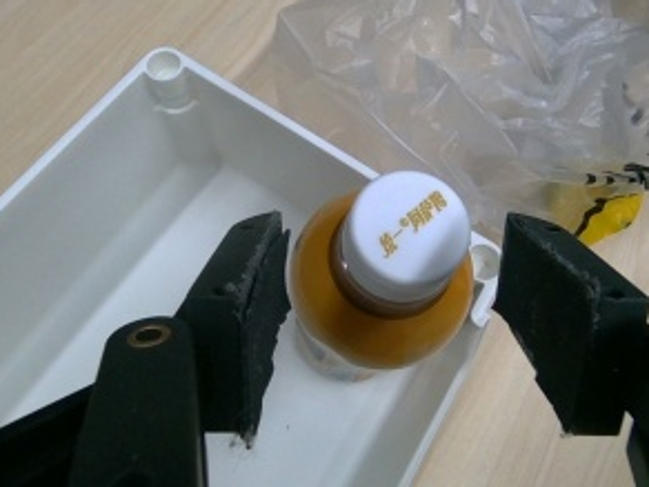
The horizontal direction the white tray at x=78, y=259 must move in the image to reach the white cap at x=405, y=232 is right.
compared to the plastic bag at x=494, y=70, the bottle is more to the left in this shot.
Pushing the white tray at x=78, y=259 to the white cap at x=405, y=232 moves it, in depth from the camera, closer
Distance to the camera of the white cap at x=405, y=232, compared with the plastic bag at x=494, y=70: closer.
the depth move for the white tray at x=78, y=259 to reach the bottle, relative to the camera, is closer
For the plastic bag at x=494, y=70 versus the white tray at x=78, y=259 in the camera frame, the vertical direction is up.
